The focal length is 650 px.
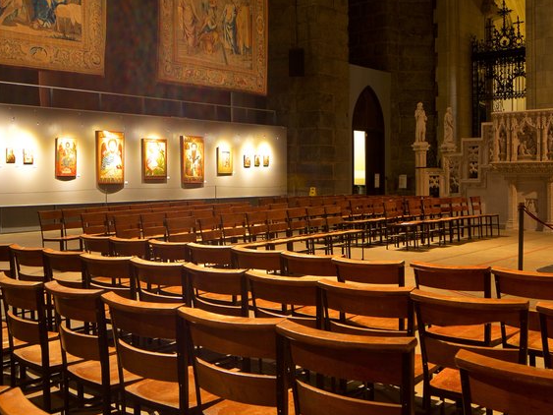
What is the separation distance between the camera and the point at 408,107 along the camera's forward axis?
26.1m

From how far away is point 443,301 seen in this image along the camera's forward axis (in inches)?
111

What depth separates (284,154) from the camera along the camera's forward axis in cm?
2124

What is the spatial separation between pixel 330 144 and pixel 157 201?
22.0ft

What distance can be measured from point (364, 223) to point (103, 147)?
6868 mm

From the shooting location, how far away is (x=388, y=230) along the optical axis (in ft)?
48.5

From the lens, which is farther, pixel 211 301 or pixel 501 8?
pixel 501 8

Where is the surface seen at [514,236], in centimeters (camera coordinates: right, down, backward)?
(507, 63, -1433)

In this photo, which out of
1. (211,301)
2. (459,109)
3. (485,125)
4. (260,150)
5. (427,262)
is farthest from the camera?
(459,109)

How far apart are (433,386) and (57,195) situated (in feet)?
43.3

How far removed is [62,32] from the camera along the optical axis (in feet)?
46.9

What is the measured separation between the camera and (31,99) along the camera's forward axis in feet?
51.5

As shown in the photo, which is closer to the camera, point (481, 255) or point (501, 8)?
point (481, 255)

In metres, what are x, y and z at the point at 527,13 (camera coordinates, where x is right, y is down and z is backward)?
(7.65, -5.93, -20.72)

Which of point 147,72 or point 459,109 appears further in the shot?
point 459,109

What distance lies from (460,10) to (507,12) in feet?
8.52

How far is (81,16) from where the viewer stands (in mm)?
14677

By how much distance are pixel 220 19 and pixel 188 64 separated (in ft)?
5.94

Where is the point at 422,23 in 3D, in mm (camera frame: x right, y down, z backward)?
(5679, -7192, -26134)

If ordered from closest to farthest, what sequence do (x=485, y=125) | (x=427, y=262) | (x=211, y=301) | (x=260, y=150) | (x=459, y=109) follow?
(x=211, y=301) → (x=427, y=262) → (x=485, y=125) → (x=260, y=150) → (x=459, y=109)

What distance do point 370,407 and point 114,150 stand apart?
14688 millimetres

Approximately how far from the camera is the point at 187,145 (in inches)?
701

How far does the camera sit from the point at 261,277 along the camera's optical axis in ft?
11.1
